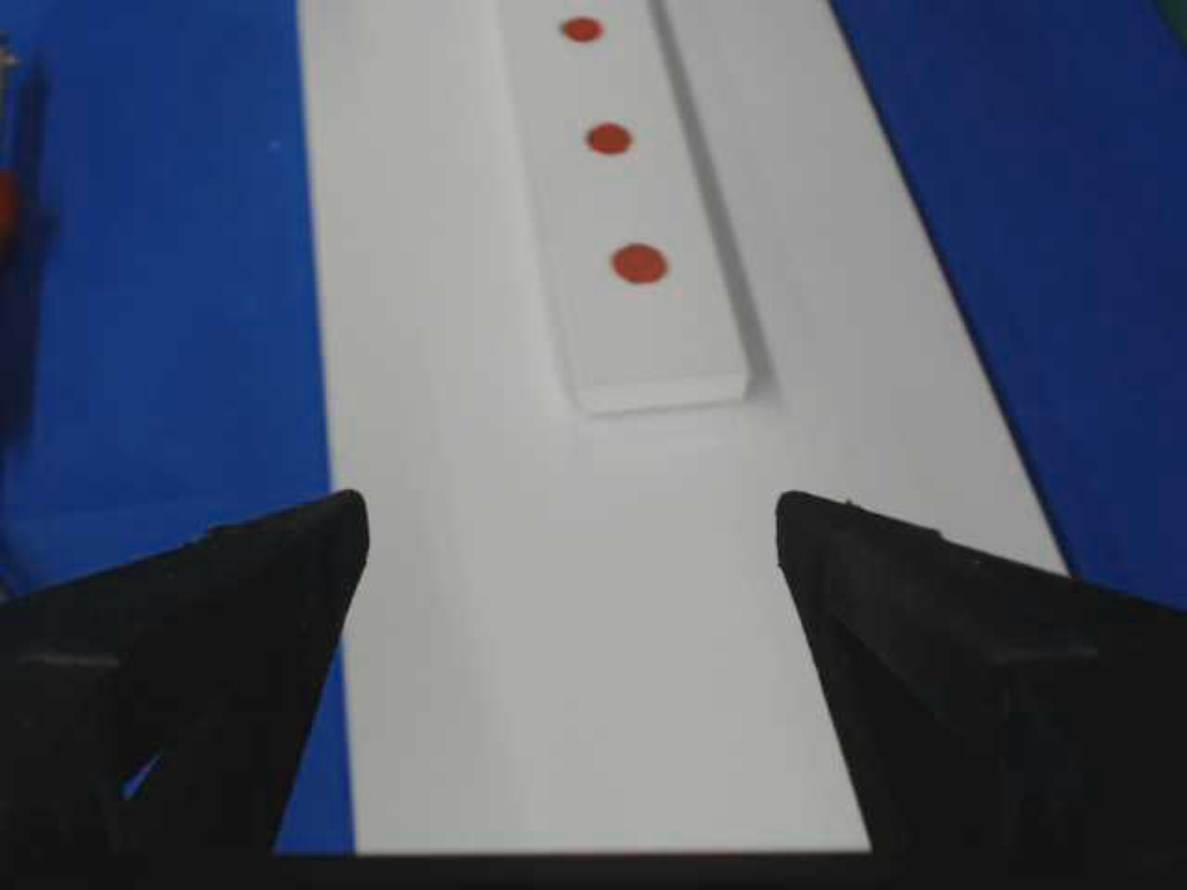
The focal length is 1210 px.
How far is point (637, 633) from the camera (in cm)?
35.0
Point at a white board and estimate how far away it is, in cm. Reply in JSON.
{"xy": [555, 649], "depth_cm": 34.8}
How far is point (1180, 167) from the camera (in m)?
0.446
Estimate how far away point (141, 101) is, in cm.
47.5
